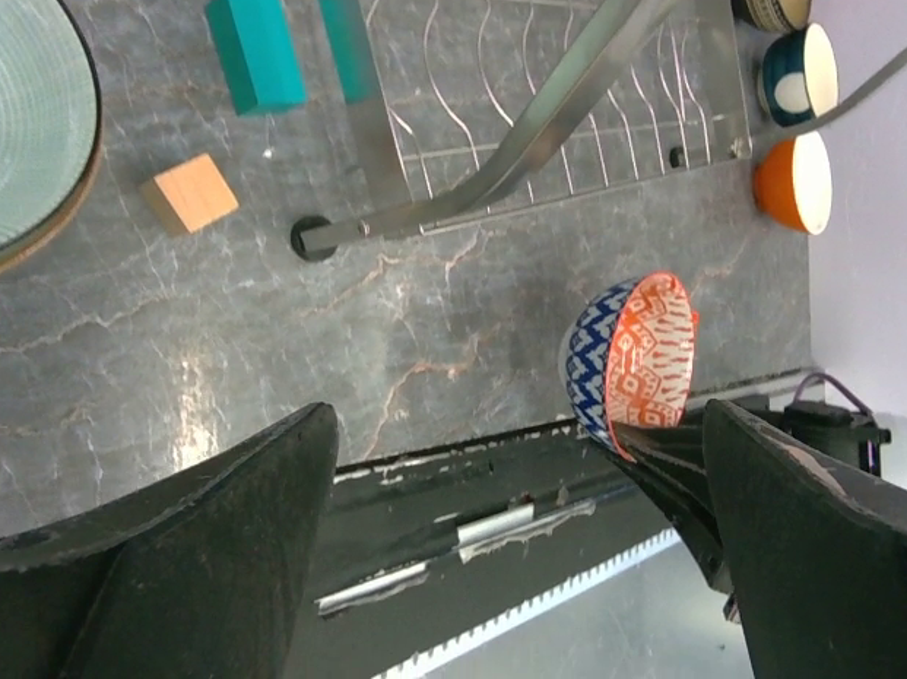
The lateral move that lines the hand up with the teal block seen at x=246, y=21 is 4.7 inches left.
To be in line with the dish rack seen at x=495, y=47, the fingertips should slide 0.6 inches left.
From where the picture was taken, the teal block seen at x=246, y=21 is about 10.9 inches away.
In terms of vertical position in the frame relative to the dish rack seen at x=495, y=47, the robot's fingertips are further down.
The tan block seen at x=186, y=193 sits 7.5 inches from the gripper's fingertips.
